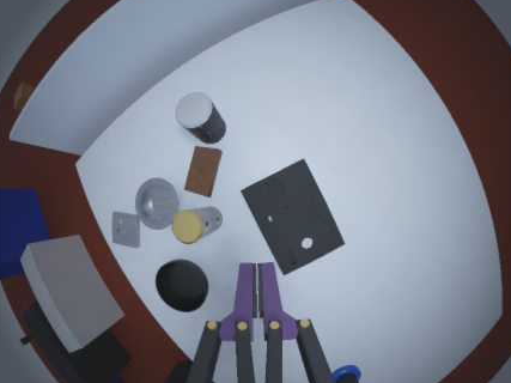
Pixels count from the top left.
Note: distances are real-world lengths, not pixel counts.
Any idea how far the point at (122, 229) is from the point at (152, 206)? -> approx. 4.0 inches
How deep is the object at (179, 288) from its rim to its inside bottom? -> approx. 1.8 inches
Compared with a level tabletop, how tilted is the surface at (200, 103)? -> approx. 1°
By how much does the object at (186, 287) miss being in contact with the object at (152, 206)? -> approx. 2.7 inches
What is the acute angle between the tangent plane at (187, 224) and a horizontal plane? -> approx. 0°
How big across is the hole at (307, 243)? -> approx. 0.9 inches
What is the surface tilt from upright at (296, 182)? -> approx. 90°
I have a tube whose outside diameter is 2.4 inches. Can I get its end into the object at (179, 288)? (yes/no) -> yes
